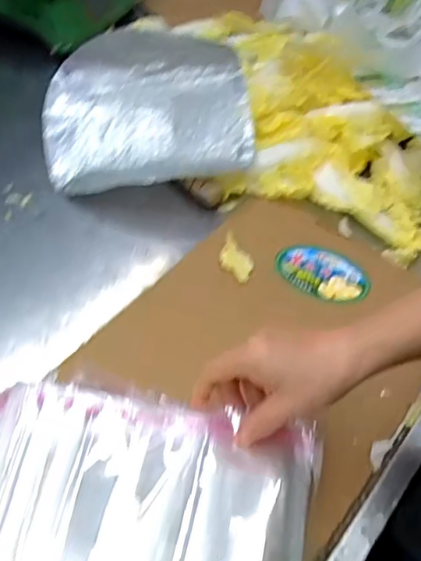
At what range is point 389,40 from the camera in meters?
0.852

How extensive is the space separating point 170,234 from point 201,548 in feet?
1.184

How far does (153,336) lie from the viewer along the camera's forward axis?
582mm

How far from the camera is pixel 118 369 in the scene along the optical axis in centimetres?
56.6

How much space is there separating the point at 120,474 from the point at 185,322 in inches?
8.09

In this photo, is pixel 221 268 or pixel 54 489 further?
pixel 221 268

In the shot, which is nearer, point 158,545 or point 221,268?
point 158,545

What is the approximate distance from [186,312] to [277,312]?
97mm

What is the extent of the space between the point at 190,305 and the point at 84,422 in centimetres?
19.3

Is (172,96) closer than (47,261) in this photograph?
No

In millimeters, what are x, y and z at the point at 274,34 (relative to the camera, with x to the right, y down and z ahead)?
(97, -378, 868)

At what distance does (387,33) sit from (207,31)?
0.265 m

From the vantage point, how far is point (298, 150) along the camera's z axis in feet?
2.299

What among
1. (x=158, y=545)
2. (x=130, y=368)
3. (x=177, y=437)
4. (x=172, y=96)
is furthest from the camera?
(x=172, y=96)

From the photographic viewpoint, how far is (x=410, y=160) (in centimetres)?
71.5

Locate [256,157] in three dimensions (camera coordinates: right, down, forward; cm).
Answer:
(5.6, -15.1, 69.4)

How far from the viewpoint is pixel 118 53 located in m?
0.706

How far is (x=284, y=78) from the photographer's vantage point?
0.761m

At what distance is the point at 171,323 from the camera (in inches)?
23.16

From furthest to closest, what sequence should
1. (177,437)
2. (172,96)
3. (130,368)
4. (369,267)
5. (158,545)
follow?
(172,96), (369,267), (130,368), (177,437), (158,545)

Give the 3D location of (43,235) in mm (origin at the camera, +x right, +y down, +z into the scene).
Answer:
(-186, -50, 624)

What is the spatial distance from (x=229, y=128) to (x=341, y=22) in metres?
0.280

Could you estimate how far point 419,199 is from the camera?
697 millimetres
